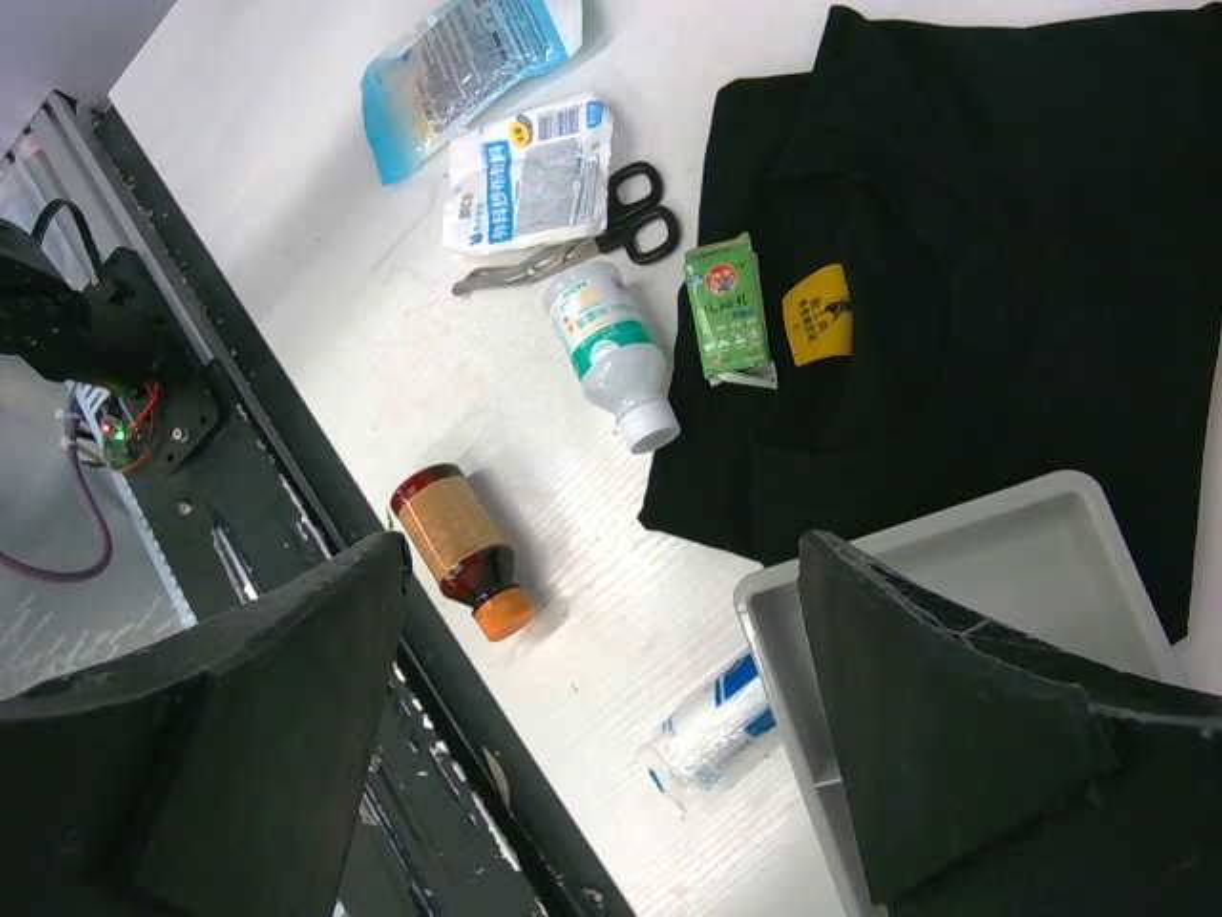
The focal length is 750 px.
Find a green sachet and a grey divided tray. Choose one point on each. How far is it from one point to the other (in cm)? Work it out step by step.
Green sachet: pixel (726, 308), depth: about 35.8 cm
Grey divided tray: pixel (917, 554), depth: about 30.9 cm
Difference across the image: about 13.3 cm
Depth difference = 35.8 - 30.9 = 4.9 cm
Distance = sqrt(difference across the image^2 + depth difference^2) = sqrt(13.3^2 + 4.9^2) = 14.2 cm
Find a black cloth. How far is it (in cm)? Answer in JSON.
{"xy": [955, 251], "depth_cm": 33.1}
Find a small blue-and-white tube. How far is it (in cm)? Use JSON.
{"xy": [711, 723], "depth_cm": 34.4}
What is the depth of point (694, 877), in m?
0.366
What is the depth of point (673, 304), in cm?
40.9
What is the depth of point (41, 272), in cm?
44.2
